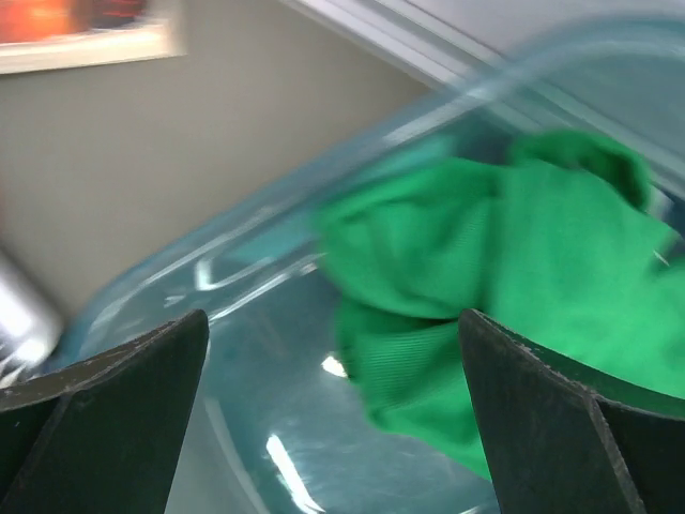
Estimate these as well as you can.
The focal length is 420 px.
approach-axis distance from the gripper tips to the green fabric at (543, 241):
3.8 centimetres.
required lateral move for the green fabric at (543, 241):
Right.
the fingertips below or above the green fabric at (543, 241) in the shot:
Below.
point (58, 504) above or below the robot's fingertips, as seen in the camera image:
Below.
